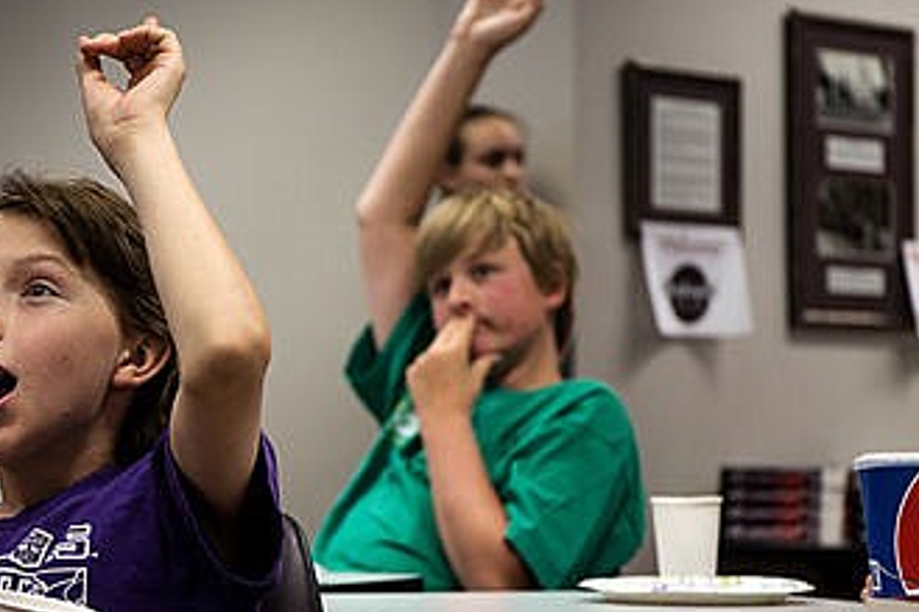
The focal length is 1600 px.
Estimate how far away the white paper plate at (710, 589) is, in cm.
138.3
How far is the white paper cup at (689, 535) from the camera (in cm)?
149.4
